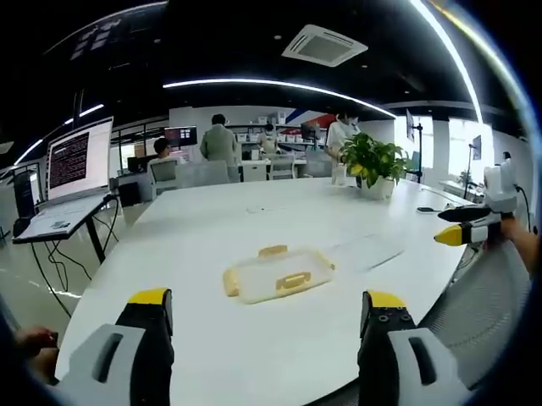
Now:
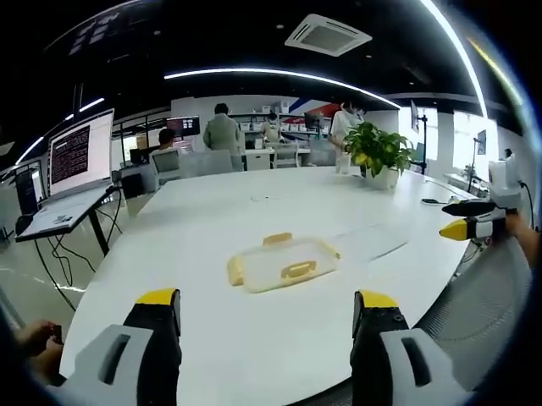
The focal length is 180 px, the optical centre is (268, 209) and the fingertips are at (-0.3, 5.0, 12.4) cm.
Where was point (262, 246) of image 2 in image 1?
[258, 258]
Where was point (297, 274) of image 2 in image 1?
[292, 285]
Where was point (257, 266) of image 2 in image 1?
[252, 278]
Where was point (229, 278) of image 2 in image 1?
[225, 289]
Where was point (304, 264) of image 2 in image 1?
[299, 275]
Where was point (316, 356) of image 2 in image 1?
[312, 365]
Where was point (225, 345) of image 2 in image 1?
[220, 354]
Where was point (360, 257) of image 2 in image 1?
[355, 267]
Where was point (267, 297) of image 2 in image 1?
[262, 308]
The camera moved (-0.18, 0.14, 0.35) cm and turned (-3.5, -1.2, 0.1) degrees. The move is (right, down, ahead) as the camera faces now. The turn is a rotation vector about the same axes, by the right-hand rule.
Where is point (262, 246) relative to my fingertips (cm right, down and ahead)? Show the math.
Same point in image 1: (258, 258)
Lens distortion: small
Without the rotation = (258, 258) rotated by (3.5, 1.2, -0.1) degrees = (262, 246)
Disparity in x = 262 - 262 = 0 px, too small to triangulate
Depth by eye ≈ 34.9 cm
Right of the camera = (x - centre x) × depth / focal length = (262 - 268) × 34.9 / 180 = -1.2 cm
Down from the camera = (y - centre y) × depth / focal length = (246 - 209) × 34.9 / 180 = 7.2 cm
From the fingertips = (right, down, depth) - fingertips = (-1.2, 7.2, 34.9) - (-0.3, 5.0, 12.4) = (-0.9, 2.2, 22.5) cm
Between the fingers? no
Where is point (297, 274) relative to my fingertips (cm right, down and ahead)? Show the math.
Same point in image 1: (292, 285)
Lens distortion: small
Without the rotation = (292, 285) rotated by (3.5, 1.2, -0.1) degrees = (295, 273)
Disparity in x = 295 - 297 = -2 px, too small to triangulate
Depth by eye ≈ 26.1 cm
Right of the camera ≈ 4.5 cm
Down from the camera ≈ 10.0 cm
From the fingertips = (right, down, depth) - fingertips = (4.5, 10.0, 26.1) - (-0.3, 5.0, 12.4) = (4.8, 5.0, 13.7) cm
Between the fingers? no
